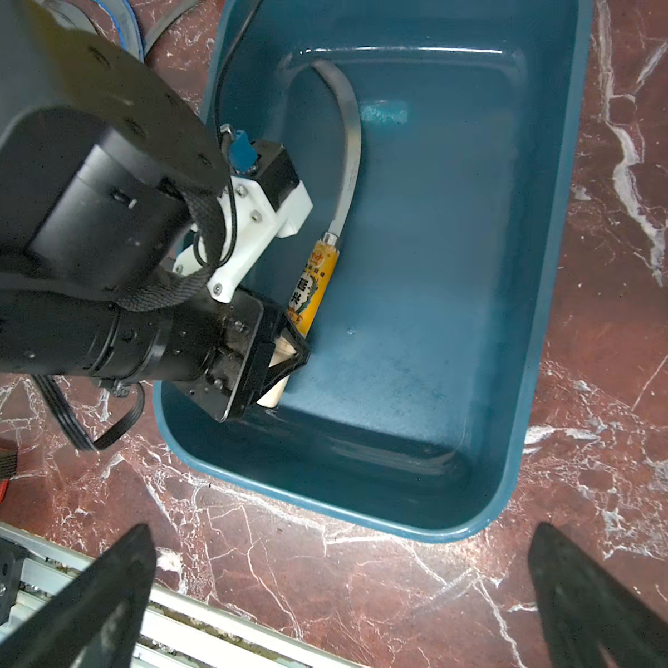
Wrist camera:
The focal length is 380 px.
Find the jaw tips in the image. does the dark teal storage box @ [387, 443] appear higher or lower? Higher
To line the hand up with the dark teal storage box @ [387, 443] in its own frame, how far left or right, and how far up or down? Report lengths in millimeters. 37 mm right, 121 mm down
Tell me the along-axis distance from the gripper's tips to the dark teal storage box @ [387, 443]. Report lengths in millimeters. 167 mm
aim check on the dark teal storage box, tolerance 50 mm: Nope
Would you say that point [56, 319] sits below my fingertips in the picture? Nope
